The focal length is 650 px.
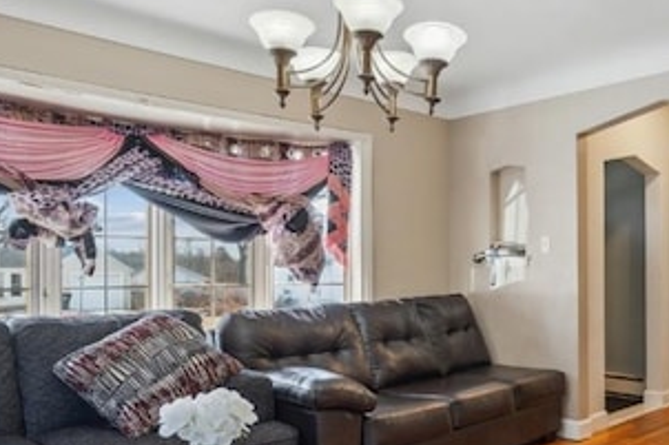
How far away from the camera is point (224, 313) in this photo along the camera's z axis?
4100mm

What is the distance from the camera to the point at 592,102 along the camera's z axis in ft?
13.7

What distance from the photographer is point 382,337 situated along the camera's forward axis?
4.09 meters

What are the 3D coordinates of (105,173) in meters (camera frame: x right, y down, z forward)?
(-1.16, -0.24, 3.57)

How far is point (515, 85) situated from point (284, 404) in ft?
9.27

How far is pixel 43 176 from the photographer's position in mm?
3369

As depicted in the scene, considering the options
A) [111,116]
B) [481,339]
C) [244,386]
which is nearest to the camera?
[244,386]

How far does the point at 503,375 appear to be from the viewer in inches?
162

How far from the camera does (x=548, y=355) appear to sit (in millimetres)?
4339

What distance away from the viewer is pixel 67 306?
141 inches

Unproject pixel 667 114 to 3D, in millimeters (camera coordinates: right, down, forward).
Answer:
(2806, -910, 5237)

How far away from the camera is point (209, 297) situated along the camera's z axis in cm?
408

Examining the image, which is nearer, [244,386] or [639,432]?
[244,386]

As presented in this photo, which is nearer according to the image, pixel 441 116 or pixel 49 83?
pixel 49 83

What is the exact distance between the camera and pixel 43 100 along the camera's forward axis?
11.4 feet

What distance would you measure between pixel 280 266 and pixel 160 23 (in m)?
1.57

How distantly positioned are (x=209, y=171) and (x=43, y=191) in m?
0.89

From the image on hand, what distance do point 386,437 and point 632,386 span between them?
3.19 meters

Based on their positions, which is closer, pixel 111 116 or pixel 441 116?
pixel 111 116

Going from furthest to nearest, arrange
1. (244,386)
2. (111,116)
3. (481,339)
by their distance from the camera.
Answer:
(481,339)
(111,116)
(244,386)

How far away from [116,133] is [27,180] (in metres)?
0.51

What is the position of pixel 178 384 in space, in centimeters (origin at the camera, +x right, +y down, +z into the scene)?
(-66, 70, 288)

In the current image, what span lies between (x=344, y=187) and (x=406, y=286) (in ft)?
2.91
